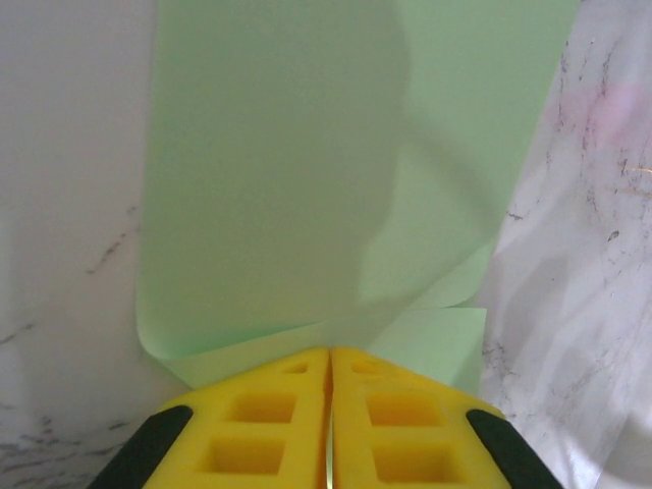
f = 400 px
**Question:** Which one is more distant from the lens: the spot at (381, 307) or the spot at (90, 437)?
a) the spot at (381, 307) b) the spot at (90, 437)
**Answer:** a

**Question:** How far off is the spot at (456, 209) from whoever took this picture?
a) 15.7 cm b) 7.1 cm c) 10.6 cm
**Answer:** c

**Question:** What's the camera's distance to the spot at (361, 94)?
a) 11.8 cm b) 7.4 cm
**Answer:** b

**Question:** Measure how far the spot at (456, 209) and the spot at (90, 437) are from each other.
a) 5.7 cm b) 9.3 cm c) 3.5 cm d) 15.1 cm
**Answer:** b

**Question:** Based on this photo, what's the distance between the spot at (149, 275) and the spot at (609, 367)?
a) 114.4 cm b) 65.5 cm c) 37.5 cm d) 21.5 cm
**Answer:** c

**Question:** What's the depth to the spot at (209, 358)?
a) 7.1 cm b) 2.7 cm c) 4.4 cm
**Answer:** a

**Question:** Who's closer to the camera, the spot at (149, 275) or the spot at (609, 367)?
a) the spot at (149, 275) b) the spot at (609, 367)
**Answer:** a

